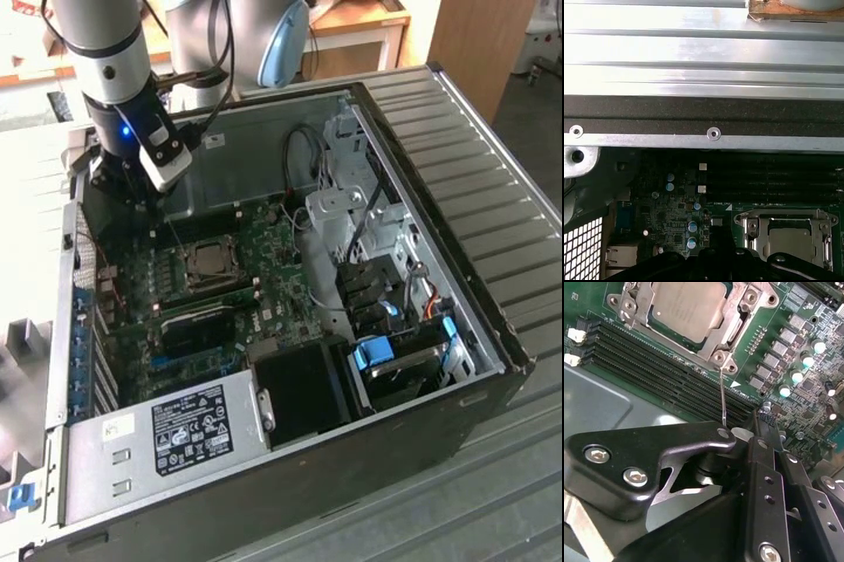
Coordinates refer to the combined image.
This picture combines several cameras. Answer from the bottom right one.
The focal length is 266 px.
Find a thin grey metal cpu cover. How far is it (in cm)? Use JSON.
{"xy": [728, 321], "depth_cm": 17.9}
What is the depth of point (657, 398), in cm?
22.5
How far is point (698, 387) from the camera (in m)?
0.214
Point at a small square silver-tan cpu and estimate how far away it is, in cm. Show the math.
Location: (689, 305)
Endpoints: (652, 312), (720, 312)
Span in pixels = 720 − 652 = 68 px
Physical span ≈ 4.6 cm
Depth = focal length × physical span / span in pixels = 266 × 4.6 / 68 = 18.0 cm
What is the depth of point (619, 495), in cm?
6.7
